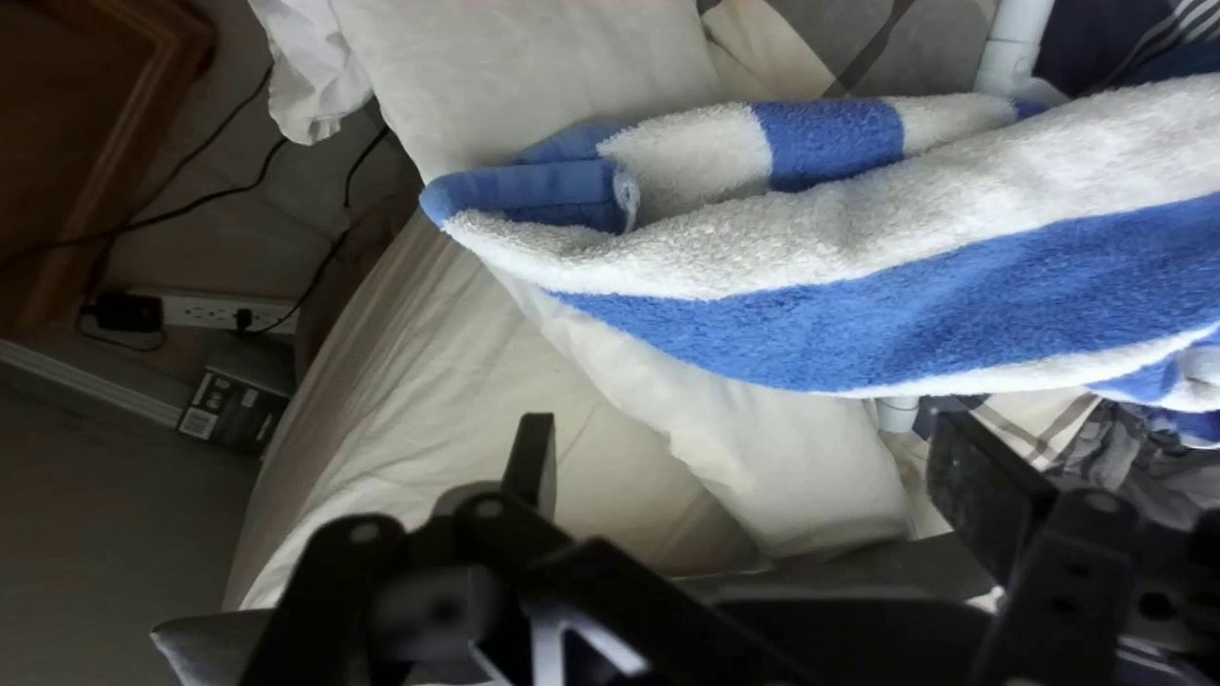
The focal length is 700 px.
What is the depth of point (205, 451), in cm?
99.2
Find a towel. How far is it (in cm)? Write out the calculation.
Pixel: (946, 244)
Edges: (820, 100), (820, 393)
Span in the image = 393 - 100 = 293 px
Physical span ≈ 13.9 cm
Distance from the camera = focal length × physical span / span in the image = 700 × 13.9 / 293 = 33.2 cm
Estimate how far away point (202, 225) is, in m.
0.990
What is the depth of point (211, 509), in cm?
91.9
